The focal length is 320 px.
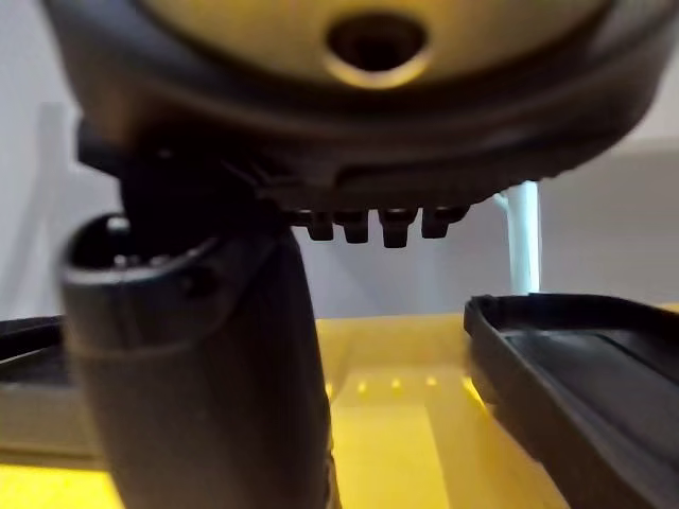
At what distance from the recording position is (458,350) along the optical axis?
0.198 meters

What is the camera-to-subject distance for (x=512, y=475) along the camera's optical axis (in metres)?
0.135

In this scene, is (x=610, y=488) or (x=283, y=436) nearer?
(x=283, y=436)

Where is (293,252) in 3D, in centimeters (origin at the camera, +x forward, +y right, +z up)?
(6.8, -1.1, 0.1)

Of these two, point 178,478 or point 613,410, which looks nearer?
point 178,478

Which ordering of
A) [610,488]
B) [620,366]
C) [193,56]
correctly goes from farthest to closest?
[620,366] → [610,488] → [193,56]

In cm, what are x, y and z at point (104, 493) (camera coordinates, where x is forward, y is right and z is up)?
(13.1, -10.0, -9.7)

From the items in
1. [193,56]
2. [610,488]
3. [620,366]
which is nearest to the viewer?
[193,56]

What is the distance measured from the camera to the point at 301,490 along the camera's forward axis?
7.4 centimetres

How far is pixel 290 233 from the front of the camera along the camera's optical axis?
0.069 m

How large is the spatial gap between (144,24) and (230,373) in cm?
5.6

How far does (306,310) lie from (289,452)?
0.100 ft

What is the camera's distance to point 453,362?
189 millimetres

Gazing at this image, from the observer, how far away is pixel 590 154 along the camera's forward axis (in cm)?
6.5

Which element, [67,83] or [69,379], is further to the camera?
[69,379]

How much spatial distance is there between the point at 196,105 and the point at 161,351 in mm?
40

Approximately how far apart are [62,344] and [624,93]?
311 millimetres

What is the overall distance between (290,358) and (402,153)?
0.046 metres

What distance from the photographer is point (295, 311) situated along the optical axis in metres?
0.068

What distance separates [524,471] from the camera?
13.8 cm

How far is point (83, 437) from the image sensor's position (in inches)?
6.55

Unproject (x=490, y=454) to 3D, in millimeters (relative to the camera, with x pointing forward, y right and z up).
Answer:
(141, 64, -86)
